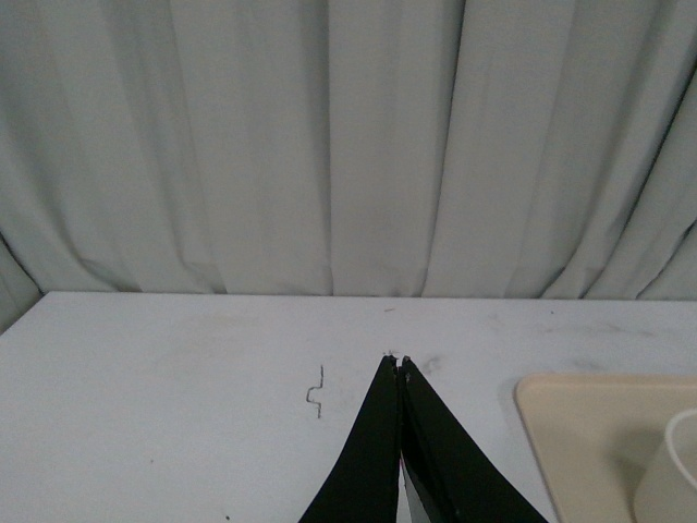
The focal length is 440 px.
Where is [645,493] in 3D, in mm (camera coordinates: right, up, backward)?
(219, -166, -318)

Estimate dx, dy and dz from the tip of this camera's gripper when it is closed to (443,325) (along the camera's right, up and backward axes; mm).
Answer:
(109, -49, -435)

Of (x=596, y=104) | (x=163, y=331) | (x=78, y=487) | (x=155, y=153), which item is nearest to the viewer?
(x=78, y=487)

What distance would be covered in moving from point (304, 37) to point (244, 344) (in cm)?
33.0

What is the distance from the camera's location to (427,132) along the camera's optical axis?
16.81 inches

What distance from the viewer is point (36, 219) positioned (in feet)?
1.663

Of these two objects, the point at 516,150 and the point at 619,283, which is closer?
the point at 516,150

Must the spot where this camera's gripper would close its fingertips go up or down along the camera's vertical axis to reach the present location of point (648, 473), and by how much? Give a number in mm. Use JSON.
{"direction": "down", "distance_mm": 129}

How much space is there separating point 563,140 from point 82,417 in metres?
0.553

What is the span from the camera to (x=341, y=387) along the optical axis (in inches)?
17.78

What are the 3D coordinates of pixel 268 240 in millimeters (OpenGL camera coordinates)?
(-94, 33, -514)

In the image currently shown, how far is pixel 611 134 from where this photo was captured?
17.00 inches

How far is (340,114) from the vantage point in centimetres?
41.7

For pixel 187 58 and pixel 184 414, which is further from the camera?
pixel 184 414

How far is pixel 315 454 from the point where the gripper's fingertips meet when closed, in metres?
0.320

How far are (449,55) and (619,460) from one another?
38.8 centimetres

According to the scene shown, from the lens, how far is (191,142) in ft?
1.470

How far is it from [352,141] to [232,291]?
0.265 m

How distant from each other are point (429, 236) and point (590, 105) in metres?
0.206

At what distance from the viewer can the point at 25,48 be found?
1.328 feet

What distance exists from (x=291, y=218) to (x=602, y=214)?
0.346m

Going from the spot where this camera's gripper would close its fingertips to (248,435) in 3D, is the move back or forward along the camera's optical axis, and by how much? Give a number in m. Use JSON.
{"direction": "forward", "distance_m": 0.301}

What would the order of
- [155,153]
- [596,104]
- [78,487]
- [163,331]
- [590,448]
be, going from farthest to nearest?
1. [163,331]
2. [155,153]
3. [596,104]
4. [590,448]
5. [78,487]

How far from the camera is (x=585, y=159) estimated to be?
45.0 cm

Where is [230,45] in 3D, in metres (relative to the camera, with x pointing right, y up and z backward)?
(-0.106, 0.200, -0.388)

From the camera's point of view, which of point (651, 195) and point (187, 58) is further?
point (651, 195)

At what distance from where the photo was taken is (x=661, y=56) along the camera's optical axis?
0.381 m
